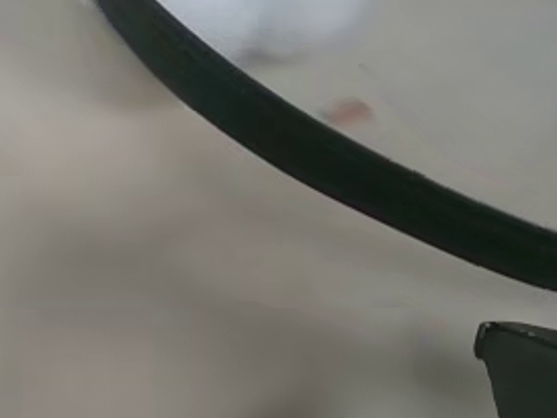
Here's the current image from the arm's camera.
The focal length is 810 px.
distance camera pixel 404,201
Measure in centimeters.

about 10.8 centimeters

Between pixel 275,140 and pixel 302,48, which is at greater depth?

pixel 302,48

What is the depth value of pixel 531,273? Measure in centimeters.

about 10.9 centimeters

At what distance from the camera does pixel 232,95 appear? Measure in centimeters.

about 11.1 centimeters

